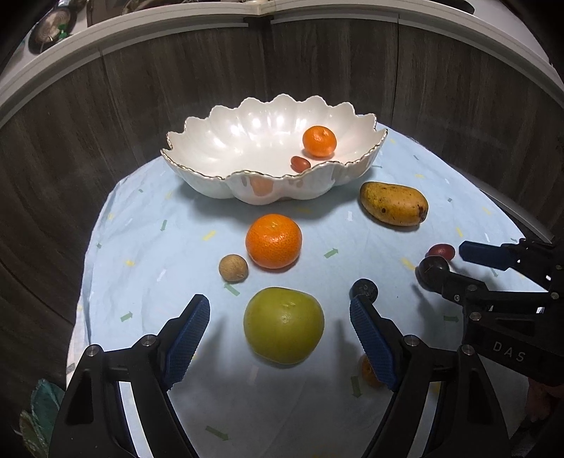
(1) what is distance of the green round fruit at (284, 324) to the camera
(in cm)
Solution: roughly 10.4 centimeters
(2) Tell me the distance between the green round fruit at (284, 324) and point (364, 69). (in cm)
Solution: roughly 53.5 centimeters
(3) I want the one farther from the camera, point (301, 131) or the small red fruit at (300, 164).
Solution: point (301, 131)
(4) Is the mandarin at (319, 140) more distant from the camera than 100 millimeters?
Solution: yes
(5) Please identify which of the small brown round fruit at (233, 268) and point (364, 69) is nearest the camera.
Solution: the small brown round fruit at (233, 268)
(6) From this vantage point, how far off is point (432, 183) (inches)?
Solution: roughly 9.5 inches
